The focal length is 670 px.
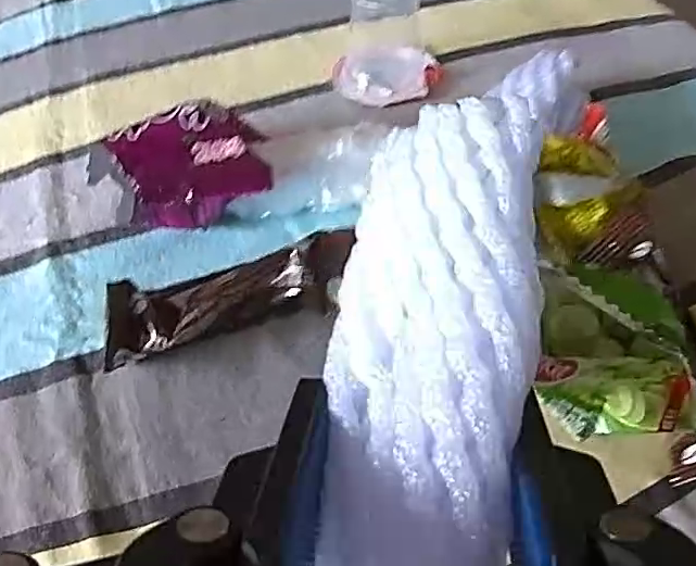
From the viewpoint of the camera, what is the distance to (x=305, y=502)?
0.303 ft

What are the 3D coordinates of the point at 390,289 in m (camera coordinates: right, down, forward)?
(0.007, 0.001, 0.113)

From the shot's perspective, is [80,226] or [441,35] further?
[441,35]

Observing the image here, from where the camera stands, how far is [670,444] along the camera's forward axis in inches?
6.68

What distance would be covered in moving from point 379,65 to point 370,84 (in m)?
0.010

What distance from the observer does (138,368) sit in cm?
19.3

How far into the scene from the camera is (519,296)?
4.40 inches

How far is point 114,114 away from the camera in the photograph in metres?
0.271

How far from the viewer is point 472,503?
9.5 cm

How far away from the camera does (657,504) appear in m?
0.159

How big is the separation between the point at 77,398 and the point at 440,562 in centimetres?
13.0

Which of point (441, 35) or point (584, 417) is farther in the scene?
point (441, 35)

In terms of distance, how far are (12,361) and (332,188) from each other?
11.9cm

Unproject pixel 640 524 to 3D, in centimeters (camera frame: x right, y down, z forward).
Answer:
(3.7, 3.2, 7.6)

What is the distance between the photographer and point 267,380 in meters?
0.190

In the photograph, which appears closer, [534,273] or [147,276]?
[534,273]

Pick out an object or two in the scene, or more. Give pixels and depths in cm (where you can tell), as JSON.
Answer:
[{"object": "purple wrapper", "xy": [192, 163], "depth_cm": 19.8}, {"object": "clear cup", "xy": [382, 42]}, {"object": "brown wrapper", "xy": [213, 299], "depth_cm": 19.2}, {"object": "long white foam net sleeve", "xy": [452, 302]}]

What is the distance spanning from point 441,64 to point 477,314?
0.207 metres
